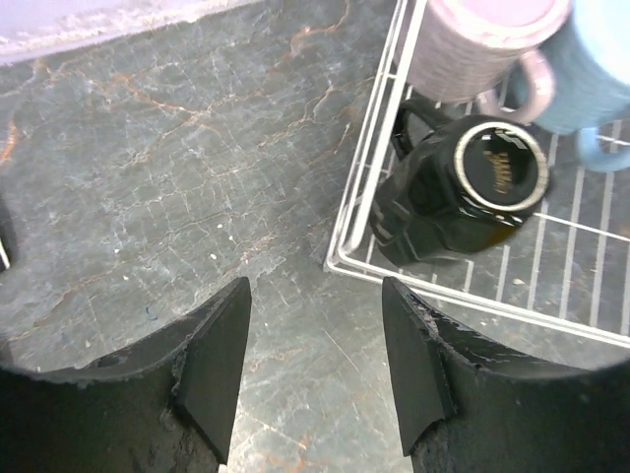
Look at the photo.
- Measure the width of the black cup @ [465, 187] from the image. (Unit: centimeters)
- 8.6 cm
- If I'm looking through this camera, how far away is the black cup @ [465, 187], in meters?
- 0.183 m
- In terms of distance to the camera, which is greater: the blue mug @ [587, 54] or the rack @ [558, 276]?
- The rack
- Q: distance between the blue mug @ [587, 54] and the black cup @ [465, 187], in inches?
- 5.9 in
